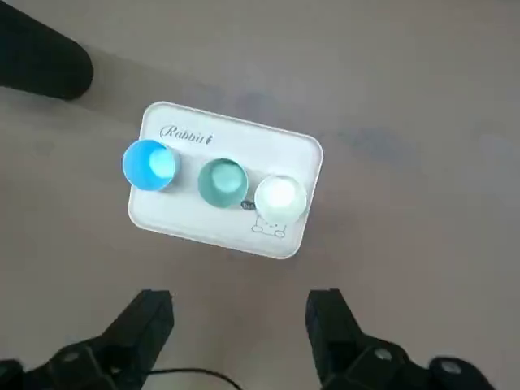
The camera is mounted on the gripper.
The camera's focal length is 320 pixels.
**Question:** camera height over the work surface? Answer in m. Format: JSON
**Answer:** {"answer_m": 0.542}

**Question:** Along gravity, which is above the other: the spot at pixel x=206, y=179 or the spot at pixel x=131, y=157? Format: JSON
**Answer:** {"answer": "spot at pixel x=131, y=157"}

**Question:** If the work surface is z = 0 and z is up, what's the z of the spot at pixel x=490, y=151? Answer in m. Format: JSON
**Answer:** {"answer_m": 0.000}

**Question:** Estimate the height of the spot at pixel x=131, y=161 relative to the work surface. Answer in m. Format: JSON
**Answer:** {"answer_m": 0.079}

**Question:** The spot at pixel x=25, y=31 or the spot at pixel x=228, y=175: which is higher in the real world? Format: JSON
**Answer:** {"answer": "spot at pixel x=25, y=31"}

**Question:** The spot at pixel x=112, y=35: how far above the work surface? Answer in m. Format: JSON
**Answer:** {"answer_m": 0.000}

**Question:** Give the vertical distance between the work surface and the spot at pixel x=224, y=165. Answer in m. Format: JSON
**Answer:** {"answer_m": 0.020}

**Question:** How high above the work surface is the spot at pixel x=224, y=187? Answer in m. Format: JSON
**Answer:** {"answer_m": 0.015}

